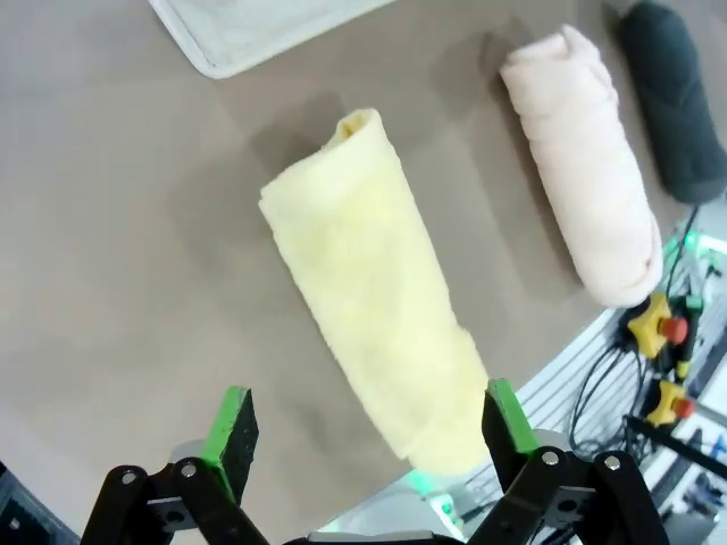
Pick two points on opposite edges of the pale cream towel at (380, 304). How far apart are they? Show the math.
Real span ≈ 7.4 cm
Edges: (321, 331), (442, 277)
Span in the image = √((442 - 321)² + (331 - 277)²) = 133 px
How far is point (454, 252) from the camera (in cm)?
28.7
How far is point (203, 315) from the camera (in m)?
0.24
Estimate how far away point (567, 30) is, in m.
0.23
